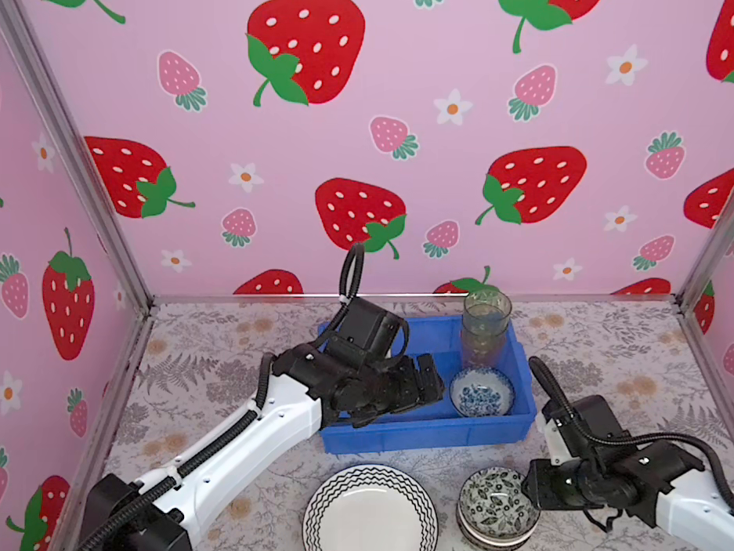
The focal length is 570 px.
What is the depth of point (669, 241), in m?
1.174
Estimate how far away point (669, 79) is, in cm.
92.8
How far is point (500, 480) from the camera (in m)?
0.877
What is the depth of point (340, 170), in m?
1.050
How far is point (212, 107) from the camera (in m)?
0.956
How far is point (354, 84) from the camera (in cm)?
92.3
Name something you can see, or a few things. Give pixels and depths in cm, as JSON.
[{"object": "yellow transparent cup", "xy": [485, 338], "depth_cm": 100.9}, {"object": "white plate with patterned rim", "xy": [368, 529], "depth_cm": 89.0}]
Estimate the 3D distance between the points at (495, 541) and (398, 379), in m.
0.279
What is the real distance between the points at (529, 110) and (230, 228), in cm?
60.2
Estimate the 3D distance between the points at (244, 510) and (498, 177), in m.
0.746
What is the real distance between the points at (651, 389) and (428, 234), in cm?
52.7
